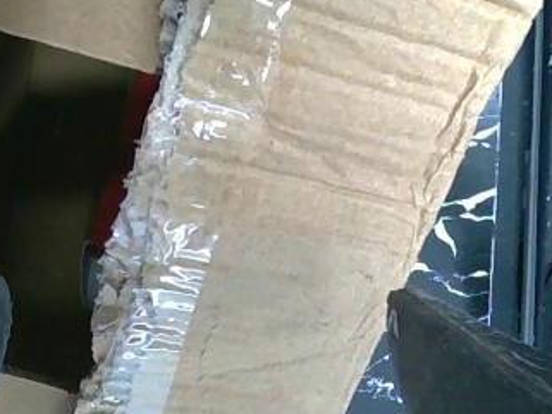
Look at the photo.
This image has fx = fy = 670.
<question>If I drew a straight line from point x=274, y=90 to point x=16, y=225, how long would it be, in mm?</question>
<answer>247 mm</answer>
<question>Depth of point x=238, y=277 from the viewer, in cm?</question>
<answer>16.2 cm</answer>
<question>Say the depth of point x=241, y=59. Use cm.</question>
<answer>14.2 cm</answer>
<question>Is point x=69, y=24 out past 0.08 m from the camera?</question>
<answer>yep</answer>
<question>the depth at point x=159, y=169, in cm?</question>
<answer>14.7 cm</answer>
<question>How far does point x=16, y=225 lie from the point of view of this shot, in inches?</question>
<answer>13.7 in</answer>
